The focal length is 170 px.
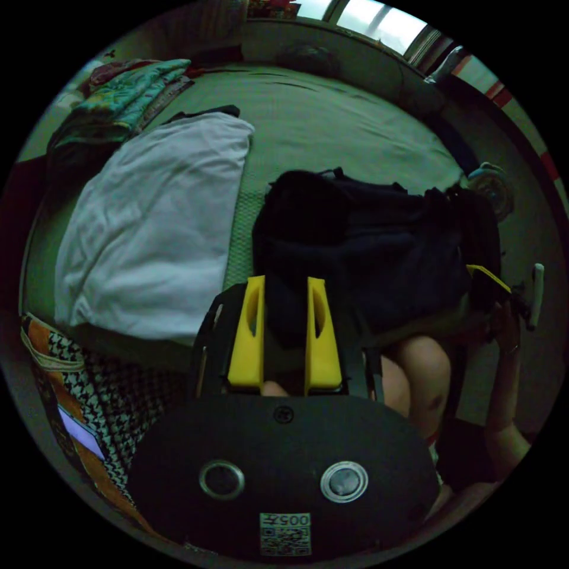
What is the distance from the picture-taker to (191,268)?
0.790 feet

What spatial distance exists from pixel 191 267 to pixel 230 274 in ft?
0.22

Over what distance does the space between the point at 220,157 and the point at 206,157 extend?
2.7 centimetres

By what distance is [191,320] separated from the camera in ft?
0.75

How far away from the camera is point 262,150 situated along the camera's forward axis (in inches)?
11.66

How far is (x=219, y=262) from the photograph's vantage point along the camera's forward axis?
25.9 centimetres

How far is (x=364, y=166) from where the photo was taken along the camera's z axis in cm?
36.2

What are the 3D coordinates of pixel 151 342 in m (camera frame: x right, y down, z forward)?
(-0.242, 0.096, 0.227)

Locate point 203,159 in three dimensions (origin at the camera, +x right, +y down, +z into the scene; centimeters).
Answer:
(-15.2, -23.3, 22.2)

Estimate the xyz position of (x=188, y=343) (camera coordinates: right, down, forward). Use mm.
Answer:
(-159, 88, 232)

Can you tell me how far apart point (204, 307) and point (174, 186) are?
0.723ft

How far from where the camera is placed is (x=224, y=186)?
0.25m

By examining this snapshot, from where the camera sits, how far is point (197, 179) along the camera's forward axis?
22.7 centimetres

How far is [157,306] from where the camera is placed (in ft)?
0.70

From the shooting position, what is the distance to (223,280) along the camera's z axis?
0.26m

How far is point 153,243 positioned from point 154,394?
0.58 meters

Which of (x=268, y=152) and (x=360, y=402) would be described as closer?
(x=360, y=402)

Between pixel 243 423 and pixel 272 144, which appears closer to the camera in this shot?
pixel 243 423

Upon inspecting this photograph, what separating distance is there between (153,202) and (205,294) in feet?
0.64

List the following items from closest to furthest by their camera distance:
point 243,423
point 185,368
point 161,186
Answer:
point 243,423, point 161,186, point 185,368

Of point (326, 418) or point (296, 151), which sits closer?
point (326, 418)

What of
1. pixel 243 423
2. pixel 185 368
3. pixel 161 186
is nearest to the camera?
pixel 243 423

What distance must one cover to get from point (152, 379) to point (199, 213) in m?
0.59
